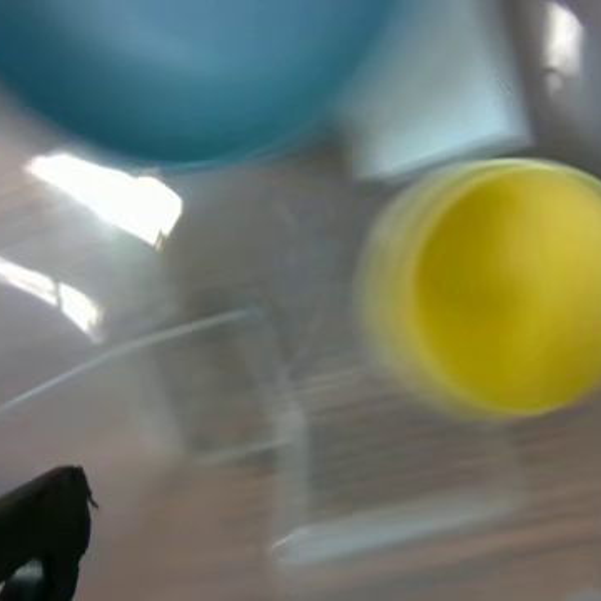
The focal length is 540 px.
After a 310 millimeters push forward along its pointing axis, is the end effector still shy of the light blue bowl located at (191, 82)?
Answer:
No
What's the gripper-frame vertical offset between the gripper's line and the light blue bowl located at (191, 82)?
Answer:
Should be 54 millimeters up.
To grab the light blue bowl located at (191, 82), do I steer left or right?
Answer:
The light blue bowl located at (191, 82)? left.
